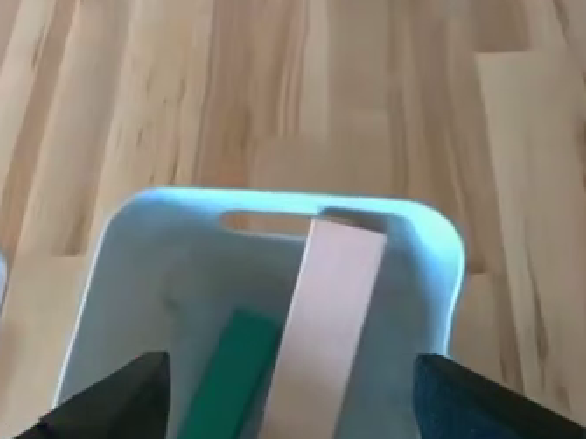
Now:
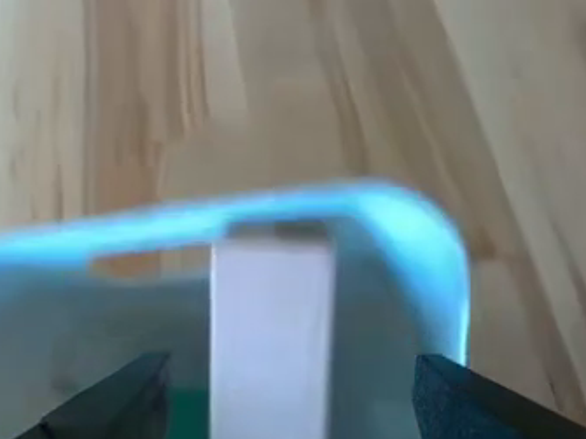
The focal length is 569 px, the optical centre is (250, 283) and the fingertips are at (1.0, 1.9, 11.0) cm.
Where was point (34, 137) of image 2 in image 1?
[160, 118]
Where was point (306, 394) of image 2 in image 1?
[347, 330]
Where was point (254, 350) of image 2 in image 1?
[321, 295]
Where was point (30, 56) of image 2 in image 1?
[164, 54]
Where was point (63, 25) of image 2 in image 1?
[194, 35]
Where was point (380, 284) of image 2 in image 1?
[405, 272]
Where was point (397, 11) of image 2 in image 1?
[452, 81]
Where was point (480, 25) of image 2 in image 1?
[508, 104]
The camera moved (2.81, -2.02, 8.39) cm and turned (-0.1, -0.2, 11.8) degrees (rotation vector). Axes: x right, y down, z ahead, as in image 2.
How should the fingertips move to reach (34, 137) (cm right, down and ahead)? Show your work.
Same point in image 1: (160, 118)
Lens distortion: small
Corrected for the turn = (160, 118) rotated by (0.1, 0.2, -11.8) degrees = (130, 139)
Parallax in x = 130 - 34 = 96 px
Pixels from centre = 130 - 250 = -120 px
Depth = (focal length * move right - pixels from centre * move ahead) / parallax = (569 * 2.81 - (-120) * 8.39) / 96 = (1598.89 - (-1006.8)) / 96 = 2605.69 / 96 = 27.1 cm
Right of the camera = (x - centre x) * depth / focal length = (34 - 250) * 27.1 / 569 = -10.3 cm
Down from the camera = (y - centre y) * depth / focal length = (137 - 283) * 27.1 / 569 = -7.0 cm
Offset = (right, down, depth) - fingertips = (-10.3, -7.0, 27.1) - (1.0, 1.9, 11.0) = (-11.3, -8.9, 16.1) cm
Between the fingers? no
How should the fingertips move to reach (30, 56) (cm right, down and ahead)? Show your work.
Same point in image 1: (164, 54)
Lens distortion: small
Corrected for the turn = (164, 54) rotated by (0.1, 0.2, -11.8) degrees = (121, 75)
Parallax in x = 121 - 30 = 91 px
Pixels from centre = 121 - 250 = -129 px
Depth = (focal length * move right - pixels from centre * move ahead) / parallax = (569 * 2.81 - (-129) * 8.39) / 91 = (1598.89 - (-1082.31)) / 91 = 2681.2 / 91 = 29.5 cm
Right of the camera ≈ -11.5 cm
Down from the camera ≈ -11.9 cm
Offset = (right, down, depth) - fingertips = (-11.5, -11.9, 29.5) - (1.0, 1.9, 11.0) = (-12.5, -13.8, 18.5) cm
Between the fingers? no
